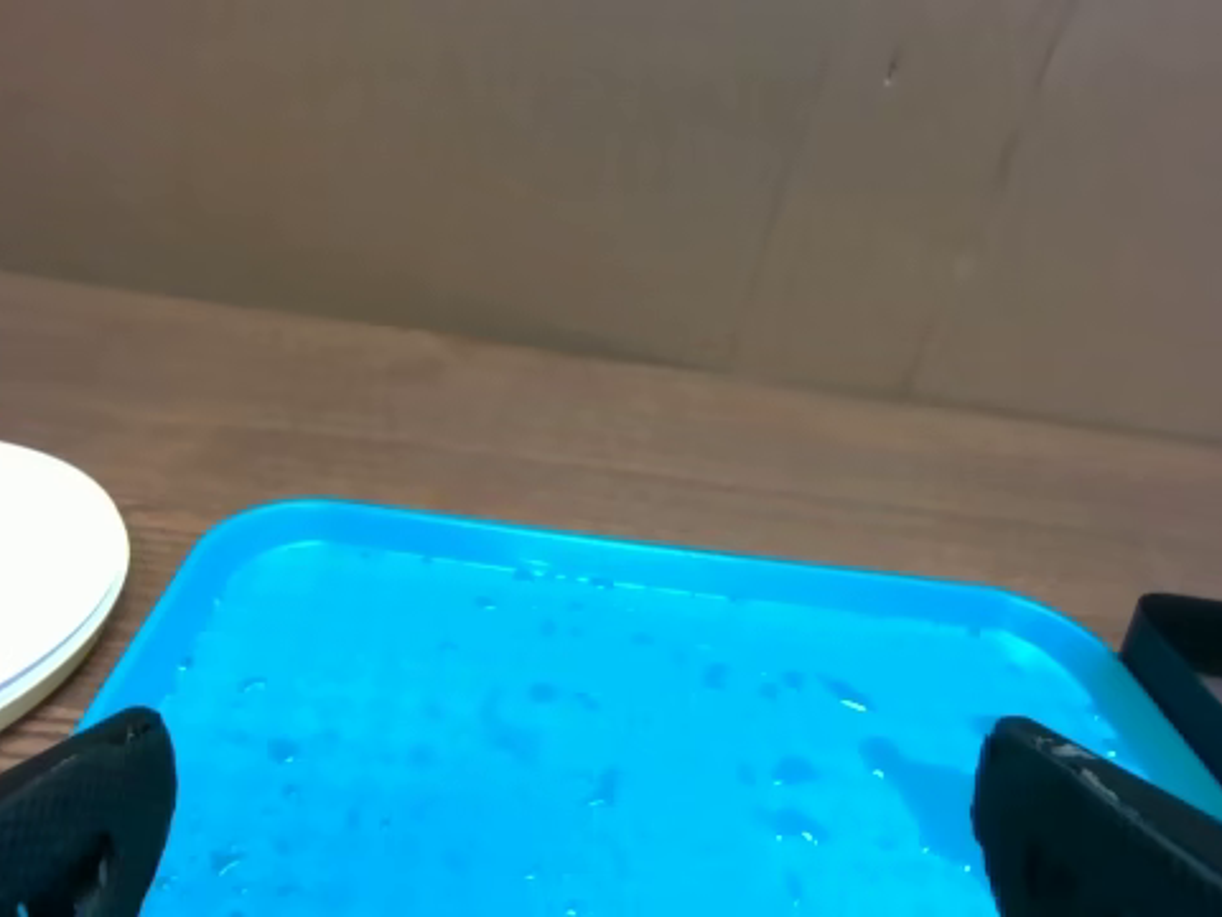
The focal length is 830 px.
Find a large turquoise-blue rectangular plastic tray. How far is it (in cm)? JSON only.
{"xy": [512, 722], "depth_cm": 30.1}
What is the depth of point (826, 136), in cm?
53.7
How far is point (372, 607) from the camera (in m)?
0.341
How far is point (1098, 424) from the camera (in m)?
0.660
